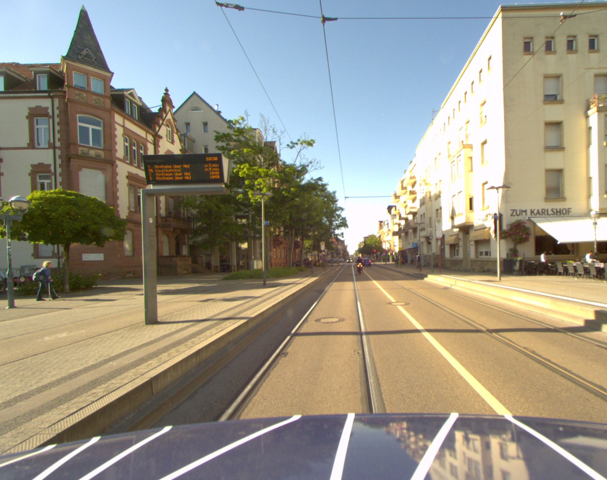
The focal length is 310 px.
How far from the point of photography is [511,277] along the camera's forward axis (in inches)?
666

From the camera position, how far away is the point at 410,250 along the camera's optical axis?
5948cm

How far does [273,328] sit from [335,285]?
11.1 meters

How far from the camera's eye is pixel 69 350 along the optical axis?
5794 millimetres

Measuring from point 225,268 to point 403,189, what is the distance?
38.9 metres

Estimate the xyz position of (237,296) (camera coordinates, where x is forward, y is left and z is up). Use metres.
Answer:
(12.65, 2.50, -2.28)

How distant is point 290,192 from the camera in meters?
23.3

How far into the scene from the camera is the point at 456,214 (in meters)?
27.8

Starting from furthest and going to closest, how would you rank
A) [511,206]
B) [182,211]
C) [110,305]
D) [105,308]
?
[182,211]
[511,206]
[110,305]
[105,308]

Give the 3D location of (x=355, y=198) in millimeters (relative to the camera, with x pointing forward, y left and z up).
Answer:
(19692, -3490, 2625)

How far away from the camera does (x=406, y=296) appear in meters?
12.1

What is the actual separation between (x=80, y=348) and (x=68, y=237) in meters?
12.8

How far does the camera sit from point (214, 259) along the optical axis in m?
35.5

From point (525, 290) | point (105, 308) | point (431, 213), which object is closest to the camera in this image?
point (525, 290)

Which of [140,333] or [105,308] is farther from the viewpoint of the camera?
[105,308]

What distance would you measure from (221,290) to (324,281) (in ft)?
23.6

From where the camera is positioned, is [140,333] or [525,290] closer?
[140,333]

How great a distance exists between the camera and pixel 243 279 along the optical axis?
75.0ft

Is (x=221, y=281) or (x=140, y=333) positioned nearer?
(x=140, y=333)

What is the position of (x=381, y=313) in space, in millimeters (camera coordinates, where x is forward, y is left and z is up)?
(8619, -2330, -2170)

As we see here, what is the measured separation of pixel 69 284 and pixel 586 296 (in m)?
23.2

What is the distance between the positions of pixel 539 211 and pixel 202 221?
30.0 meters

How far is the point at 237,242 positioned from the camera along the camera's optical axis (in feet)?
133
